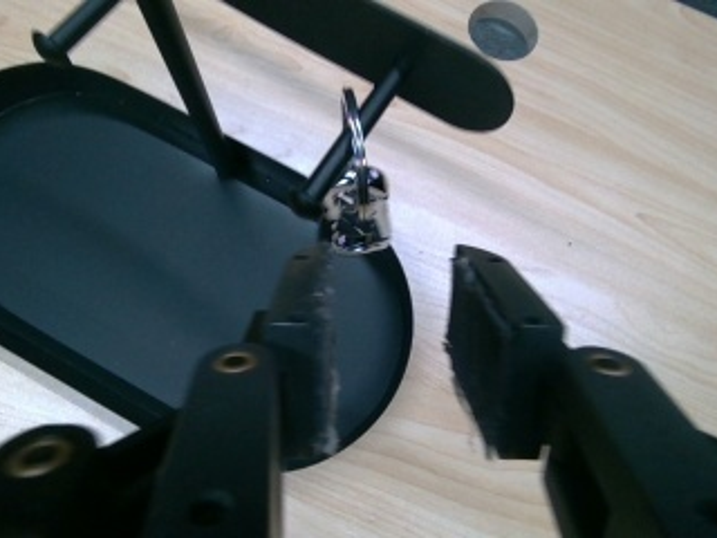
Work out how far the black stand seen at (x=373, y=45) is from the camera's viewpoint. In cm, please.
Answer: 10.8 cm
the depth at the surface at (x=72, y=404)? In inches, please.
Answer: 10.3 in
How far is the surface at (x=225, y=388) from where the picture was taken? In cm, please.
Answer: 6.5 cm
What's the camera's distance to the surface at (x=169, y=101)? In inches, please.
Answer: 12.1 in
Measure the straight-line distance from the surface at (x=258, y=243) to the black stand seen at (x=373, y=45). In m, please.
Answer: 0.193 m
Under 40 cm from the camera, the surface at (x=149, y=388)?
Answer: yes
